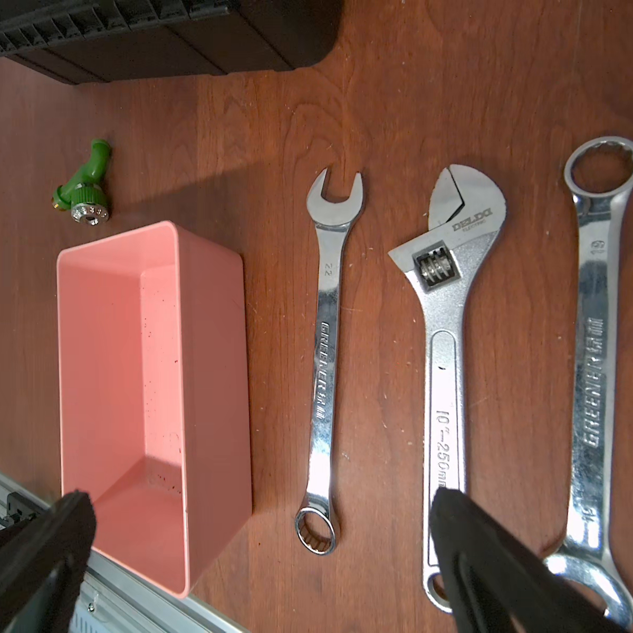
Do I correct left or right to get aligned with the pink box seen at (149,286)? left
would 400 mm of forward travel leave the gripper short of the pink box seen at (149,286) no
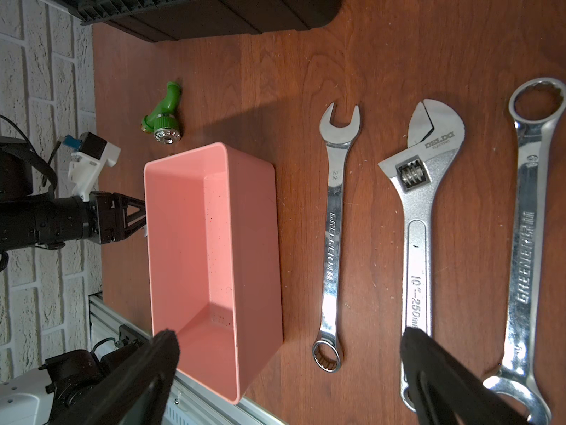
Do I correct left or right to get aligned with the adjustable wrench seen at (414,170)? right
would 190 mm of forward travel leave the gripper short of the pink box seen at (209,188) yes
